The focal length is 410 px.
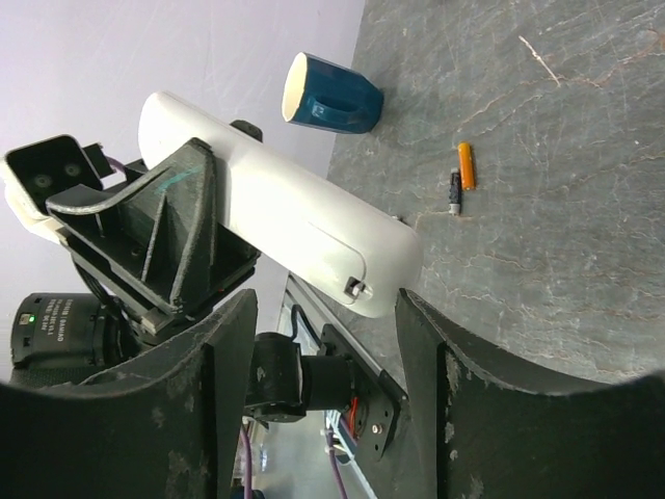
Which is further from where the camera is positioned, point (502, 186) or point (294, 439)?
point (294, 439)

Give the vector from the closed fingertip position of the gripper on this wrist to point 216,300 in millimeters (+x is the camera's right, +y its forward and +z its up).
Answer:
(-59, 67, -9)

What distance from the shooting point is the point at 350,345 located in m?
0.507

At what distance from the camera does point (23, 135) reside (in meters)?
0.558

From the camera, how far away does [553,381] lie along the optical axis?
6.9cm

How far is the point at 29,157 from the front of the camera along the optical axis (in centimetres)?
23.4

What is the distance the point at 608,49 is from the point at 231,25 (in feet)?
1.718

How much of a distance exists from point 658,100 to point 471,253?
161 mm

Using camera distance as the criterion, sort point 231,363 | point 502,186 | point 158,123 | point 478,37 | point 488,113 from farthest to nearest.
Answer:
point 478,37
point 488,113
point 502,186
point 158,123
point 231,363

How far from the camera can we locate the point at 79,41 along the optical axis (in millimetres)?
548

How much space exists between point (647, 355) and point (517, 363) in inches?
7.46

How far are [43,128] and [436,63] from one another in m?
0.533

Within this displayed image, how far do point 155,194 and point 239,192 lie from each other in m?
0.045

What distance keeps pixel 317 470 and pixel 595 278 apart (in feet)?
1.491

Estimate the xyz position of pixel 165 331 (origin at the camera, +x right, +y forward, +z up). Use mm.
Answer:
(-84, 205, -41)

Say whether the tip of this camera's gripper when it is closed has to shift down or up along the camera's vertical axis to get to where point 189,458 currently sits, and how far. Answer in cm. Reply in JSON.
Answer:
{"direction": "down", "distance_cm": 2.2}

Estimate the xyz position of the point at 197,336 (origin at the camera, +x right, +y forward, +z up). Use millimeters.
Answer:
(-33, 100, -21)

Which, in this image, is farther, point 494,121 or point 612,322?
point 494,121

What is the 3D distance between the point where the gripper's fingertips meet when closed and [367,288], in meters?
0.017

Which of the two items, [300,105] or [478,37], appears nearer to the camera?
[478,37]

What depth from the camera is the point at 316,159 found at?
2.300ft

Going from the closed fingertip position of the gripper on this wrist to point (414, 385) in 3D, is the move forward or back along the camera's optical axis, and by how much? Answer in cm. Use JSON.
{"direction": "back", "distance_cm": 3.0}

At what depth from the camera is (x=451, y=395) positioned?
0.084 meters

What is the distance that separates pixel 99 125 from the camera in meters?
0.585

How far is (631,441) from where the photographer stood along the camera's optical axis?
4.0 centimetres

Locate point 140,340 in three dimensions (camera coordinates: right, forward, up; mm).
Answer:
(-123, 262, -59)

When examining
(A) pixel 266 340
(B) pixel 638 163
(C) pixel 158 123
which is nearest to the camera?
(C) pixel 158 123
